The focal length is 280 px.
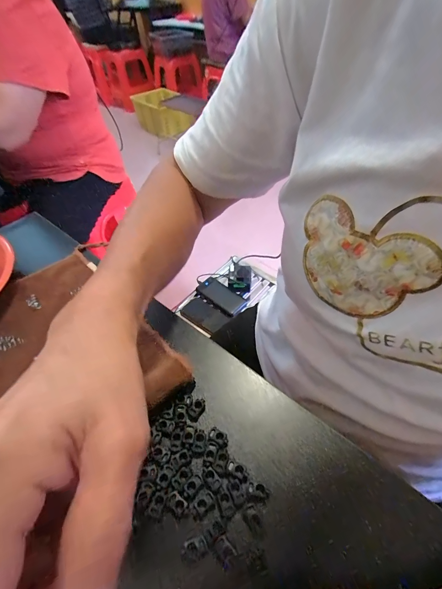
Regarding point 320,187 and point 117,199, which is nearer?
point 320,187

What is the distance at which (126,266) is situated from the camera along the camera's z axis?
184mm

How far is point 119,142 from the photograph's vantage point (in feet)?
3.877

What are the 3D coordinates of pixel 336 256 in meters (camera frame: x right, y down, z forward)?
(0.086, -0.028, 0.207)

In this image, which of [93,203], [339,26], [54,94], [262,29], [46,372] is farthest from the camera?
[93,203]

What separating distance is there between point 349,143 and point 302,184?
1.53 inches

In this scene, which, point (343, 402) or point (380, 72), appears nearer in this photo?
point (380, 72)

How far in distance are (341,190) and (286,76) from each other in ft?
0.303

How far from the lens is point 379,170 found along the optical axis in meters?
0.174

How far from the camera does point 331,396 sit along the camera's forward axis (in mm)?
291

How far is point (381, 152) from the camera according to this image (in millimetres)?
171

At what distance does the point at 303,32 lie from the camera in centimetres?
18.3

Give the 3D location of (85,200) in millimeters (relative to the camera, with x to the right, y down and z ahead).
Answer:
(-434, -301, 893)

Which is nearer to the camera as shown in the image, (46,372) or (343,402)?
(46,372)

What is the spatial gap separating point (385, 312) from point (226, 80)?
226 mm

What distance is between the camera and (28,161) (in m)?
0.760

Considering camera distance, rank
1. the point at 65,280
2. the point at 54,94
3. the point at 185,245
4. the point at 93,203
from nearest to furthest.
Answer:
the point at 185,245 < the point at 65,280 < the point at 54,94 < the point at 93,203

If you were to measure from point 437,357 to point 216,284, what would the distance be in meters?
0.710

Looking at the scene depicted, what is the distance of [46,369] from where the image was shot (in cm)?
11.7

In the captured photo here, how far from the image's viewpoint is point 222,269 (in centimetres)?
96.0

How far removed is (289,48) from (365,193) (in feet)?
0.368

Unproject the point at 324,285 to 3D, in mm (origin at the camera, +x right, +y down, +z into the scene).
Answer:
(84, -7, 226)

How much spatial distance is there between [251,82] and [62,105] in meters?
0.816
